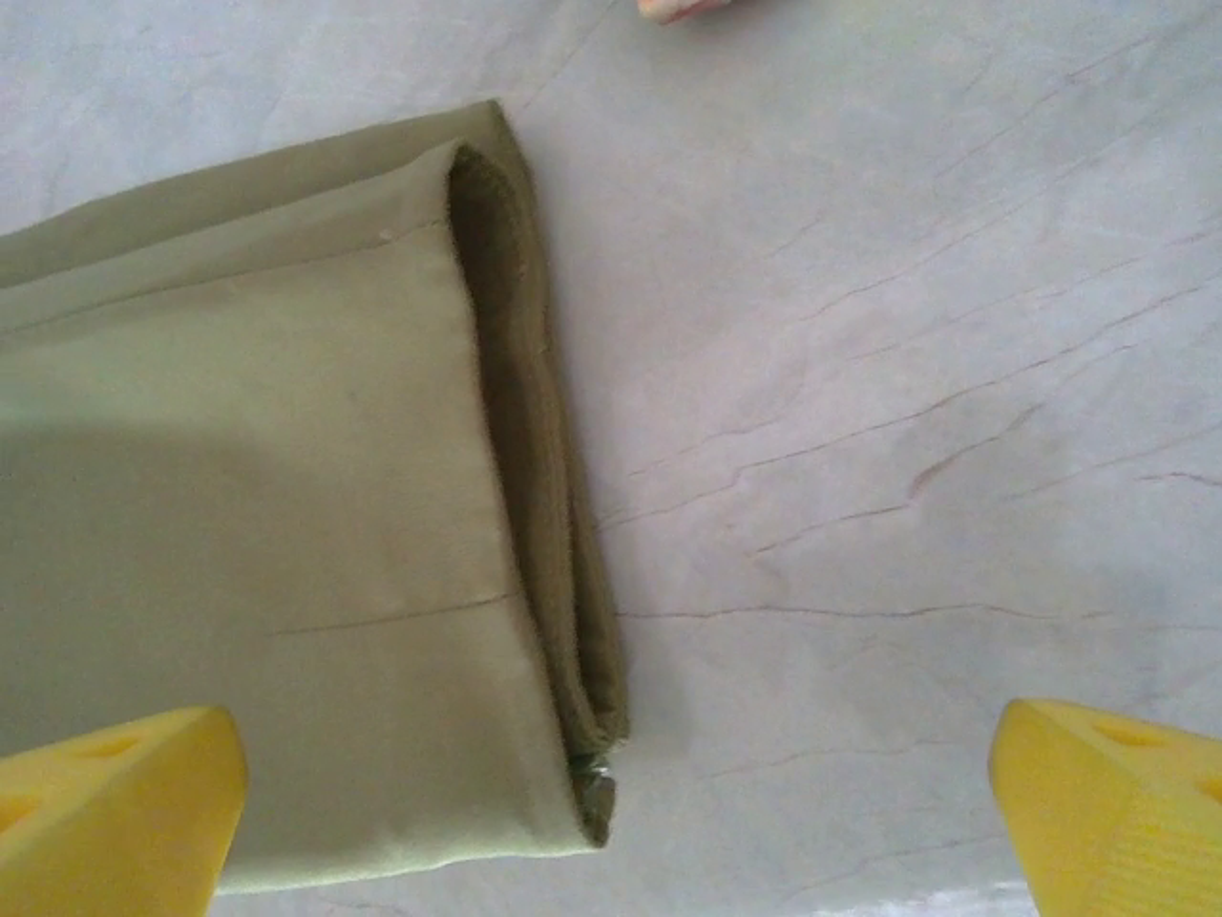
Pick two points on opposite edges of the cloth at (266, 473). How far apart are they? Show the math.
Real size ≈ 19.2 cm
Opposite edges: (208, 170), (344, 879)
Size in the image = √((344 − 208)² + (879 − 170)²) = 722 px
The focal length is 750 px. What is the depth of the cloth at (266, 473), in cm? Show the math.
Depth = focal length × real size / size in the image = 750 × 19.2 / 722 = 19.9 cm
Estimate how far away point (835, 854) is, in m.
0.150
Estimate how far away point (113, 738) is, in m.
0.083
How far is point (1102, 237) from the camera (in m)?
0.131
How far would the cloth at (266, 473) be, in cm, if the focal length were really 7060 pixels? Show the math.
Depth = focal length × real size / size in the image = 7060 × 19.2 / 722 = 187.7 cm
